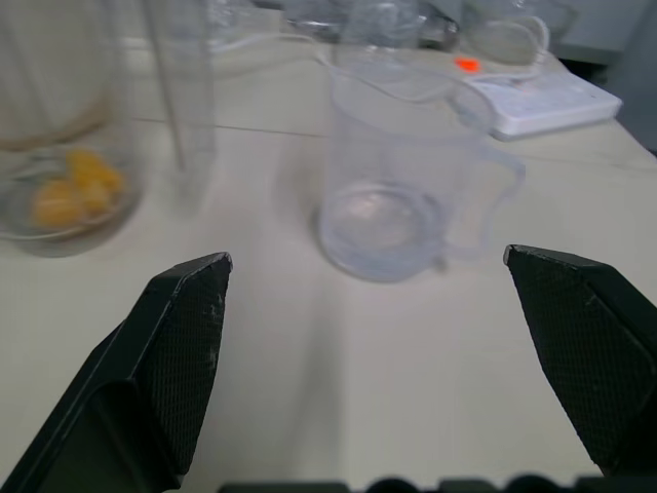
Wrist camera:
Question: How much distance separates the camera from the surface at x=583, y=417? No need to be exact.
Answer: Approximately 7 cm

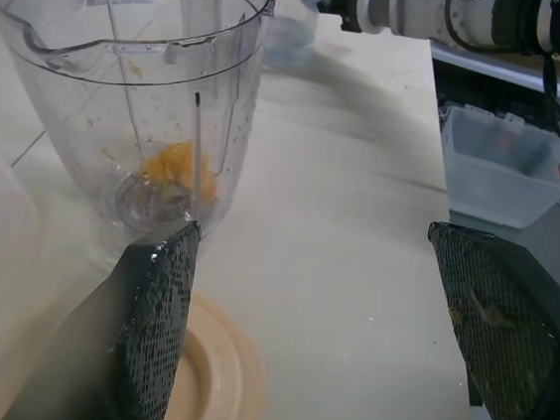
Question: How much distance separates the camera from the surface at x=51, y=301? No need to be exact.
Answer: Approximately 26 cm

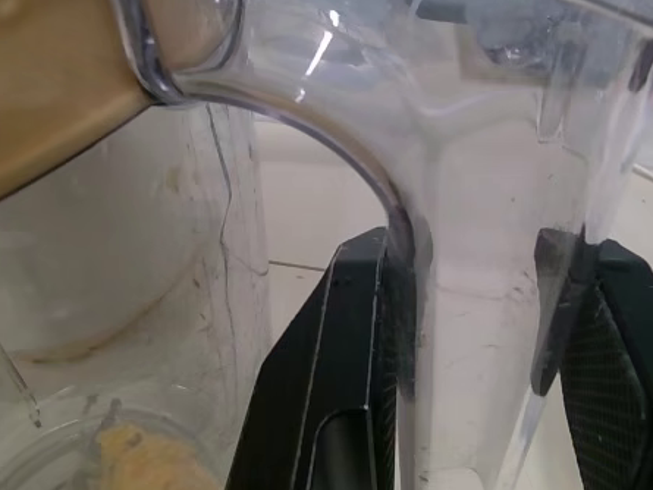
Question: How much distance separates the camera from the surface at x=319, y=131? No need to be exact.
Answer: Approximately 8 cm

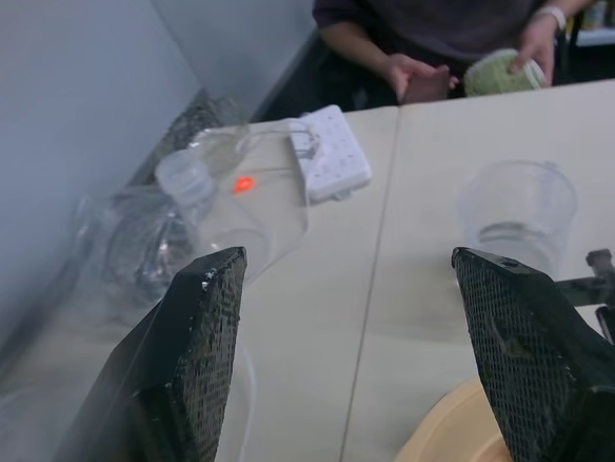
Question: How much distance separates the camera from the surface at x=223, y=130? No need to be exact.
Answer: Approximately 72 cm

